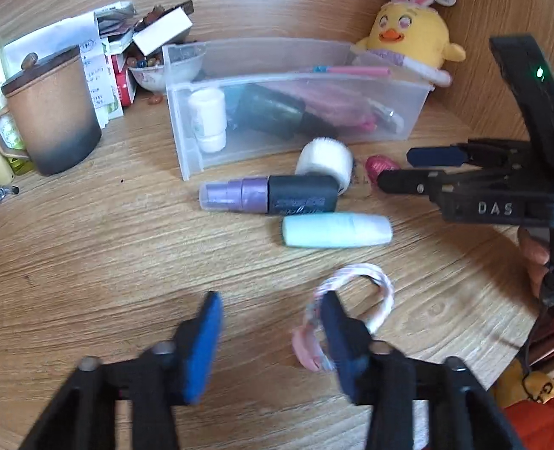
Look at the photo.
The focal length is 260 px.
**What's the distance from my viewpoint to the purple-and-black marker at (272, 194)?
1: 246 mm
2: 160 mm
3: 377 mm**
2: 160 mm

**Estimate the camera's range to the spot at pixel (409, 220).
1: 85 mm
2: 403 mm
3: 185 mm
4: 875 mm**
3: 185 mm

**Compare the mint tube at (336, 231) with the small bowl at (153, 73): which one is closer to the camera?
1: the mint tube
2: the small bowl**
1: the mint tube

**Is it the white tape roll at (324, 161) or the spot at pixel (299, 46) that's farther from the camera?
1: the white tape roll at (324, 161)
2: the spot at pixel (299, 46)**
2: the spot at pixel (299, 46)

